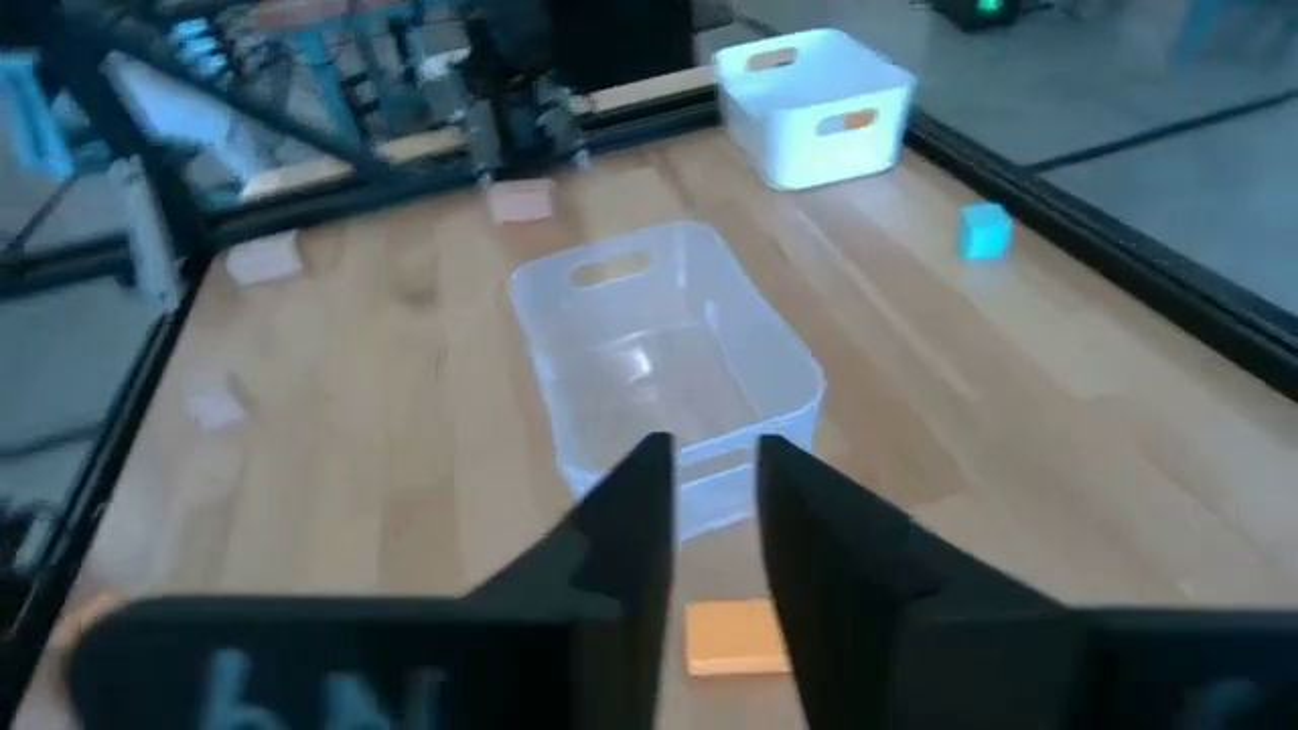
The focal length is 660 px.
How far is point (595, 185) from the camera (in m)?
0.688
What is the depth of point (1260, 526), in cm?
32.8
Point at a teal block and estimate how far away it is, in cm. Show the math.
Location: (984, 220)
Opposite edges: (985, 203), (985, 258)
Size in pixels = 258 - 203 = 55 px
Real size ~ 4.3 cm
Depth = focal length * real size / size in pixels = 660 * 4.3 / 55 = 51.6 cm
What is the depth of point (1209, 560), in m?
0.318
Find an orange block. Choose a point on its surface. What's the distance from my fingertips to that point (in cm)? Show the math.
Where the fingertips would meet: at (712, 472), depth ~ 10.9 cm
Orange block: at (733, 627), depth ~ 31.1 cm
Forward = object depth - fingertip depth = 31.1 - 10.9 = 20.2 cm
Right of the fingertips ~ 3.0 cm
Down from the fingertips ~ 10.9 cm
Total distance = sqrt(forward**2 + right**2 + down**2) = sqrt(20.2**2 + 3.0**2 + 10.9**2) = 23.1 cm
